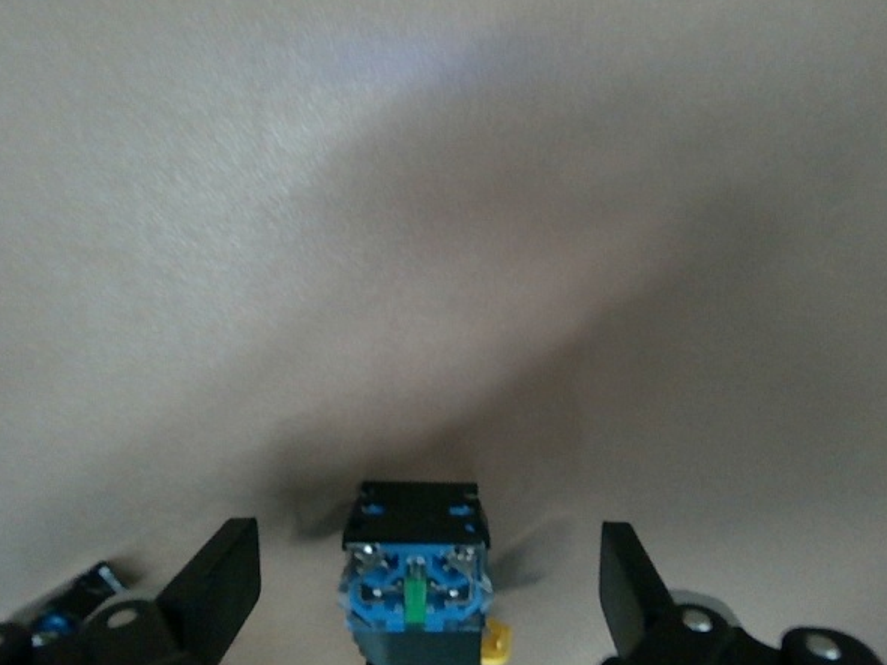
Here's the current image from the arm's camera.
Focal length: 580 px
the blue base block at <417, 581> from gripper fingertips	2.6 centimetres.
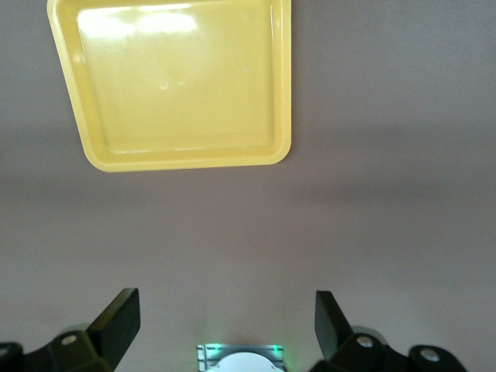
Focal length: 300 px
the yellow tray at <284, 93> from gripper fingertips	35.5 centimetres.
